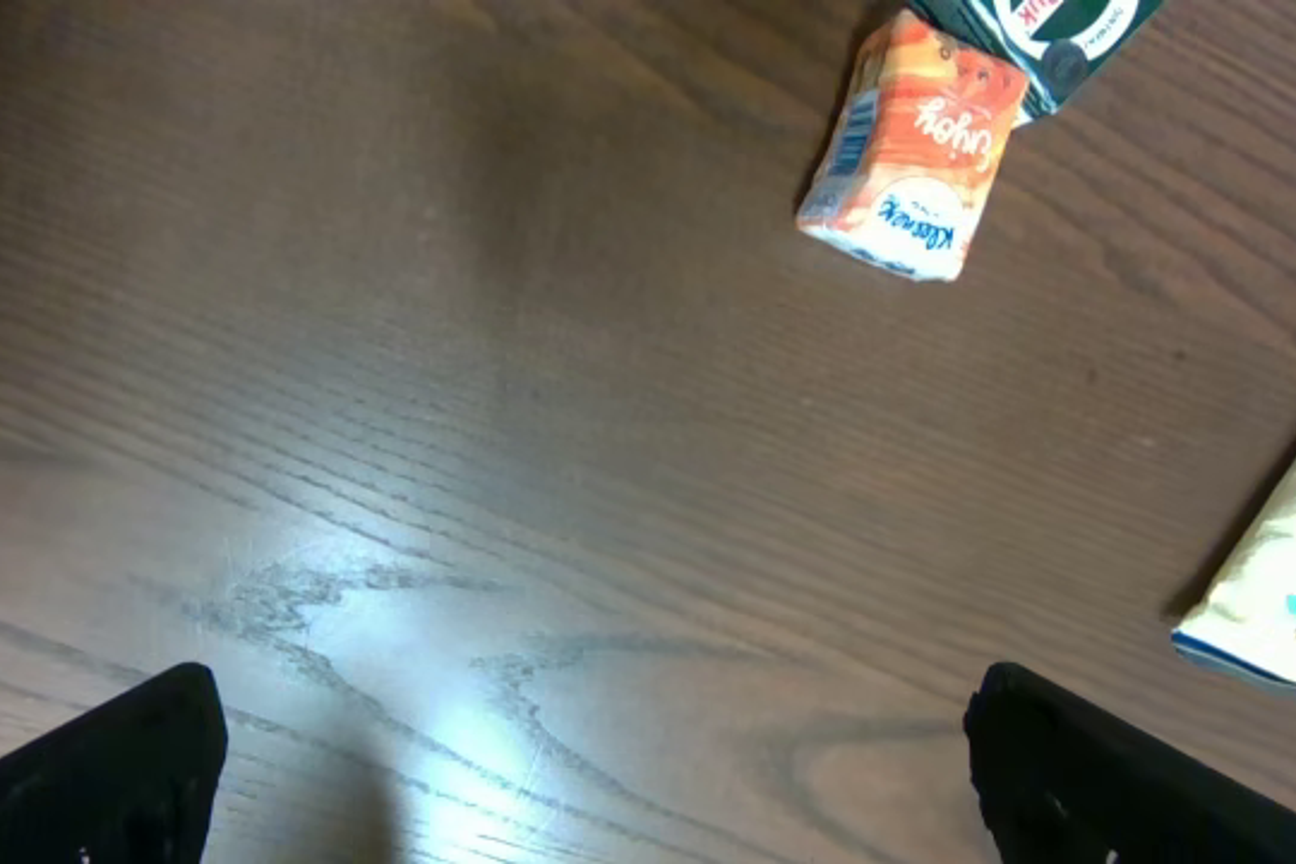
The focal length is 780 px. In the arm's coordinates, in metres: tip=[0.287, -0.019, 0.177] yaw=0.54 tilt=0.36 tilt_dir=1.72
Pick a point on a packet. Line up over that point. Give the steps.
Packet: at (1268, 627)
Where the gripper would land: (509, 466)
Gap right in the picture: about 0.316 m
Gap up in the picture: about -0.072 m
Picture right, in the arm's axes = (cos(yaw), sin(yaw)) = (cos(0.54), sin(0.54)) = (0.858, 0.514)
Picture up, in the arm's axes = (-sin(yaw), cos(yaw)) = (-0.514, 0.858)
Move = gap right * picture right + gap up * picture up = 0.316 * (0.858, 0.514) + (-0.072) * (-0.514, 0.858) = (0.308, 0.101) m
Target = tip + move = (0.287, -0.019) + (0.308, 0.101) = (0.595, 0.082) m
Distance to move = sqrt(0.308^2 + 0.101^2) = 0.324 m
Lined up before the move (within 0.02 m)? 0.324 >= 0.02, so no
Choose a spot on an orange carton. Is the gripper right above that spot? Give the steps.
Orange carton: at (896, 202)
Where the gripper would land: (509, 466)
Gap right in the picture: about 0.123 m
Gap up in the picture: about 0.091 m
Picture right, in the arm's axes = (cos(yaw), sin(yaw)) = (cos(0.54), sin(0.54)) = (0.858, 0.514)
Picture up, in the arm's axes = (-sin(yaw), cos(yaw)) = (-0.514, 0.858)
Move = gap right * picture right + gap up * picture up = 0.123 * (0.858, 0.514) + 0.091 * (-0.514, 0.858) = (0.059, 0.141) m
Target = tip + move = (0.287, -0.019) + (0.059, 0.141) = (0.346, 0.122) m
Distance to move = sqrt(0.059^2 + 0.141^2) = 0.153 m
Lined up (within 0.02 m)? 0.153 >= 0.02, so no
